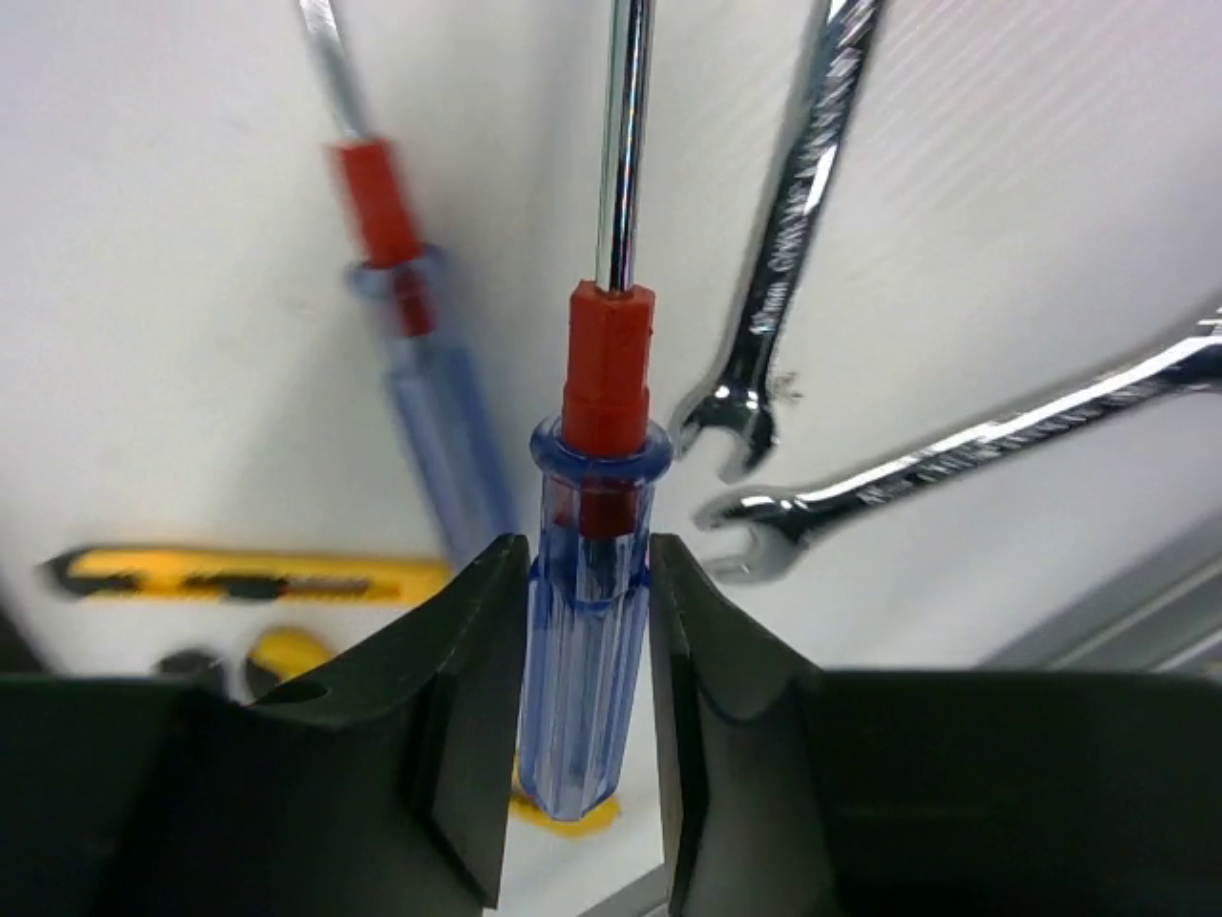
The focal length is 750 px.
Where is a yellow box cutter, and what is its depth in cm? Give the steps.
Position in the image: (249, 574)
Opposite edges: (246, 600), (247, 551)
Size in the image = √((247 - 246)² + (600 - 551)²) = 49 px
True size ≈ 1.3 cm
Depth = focal length × true size / size in the image = 750 × 1.3 / 49 = 19.9 cm
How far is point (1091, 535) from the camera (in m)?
0.20
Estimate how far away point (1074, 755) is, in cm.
3.2
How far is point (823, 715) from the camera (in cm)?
3.5
